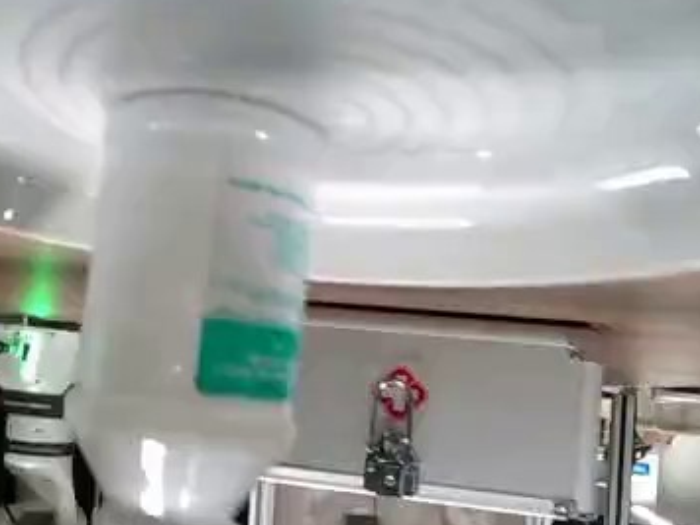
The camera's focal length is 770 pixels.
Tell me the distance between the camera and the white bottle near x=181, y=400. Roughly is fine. 0.14 metres
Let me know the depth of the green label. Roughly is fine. 0.14 metres
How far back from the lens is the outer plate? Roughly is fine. 0.13 metres
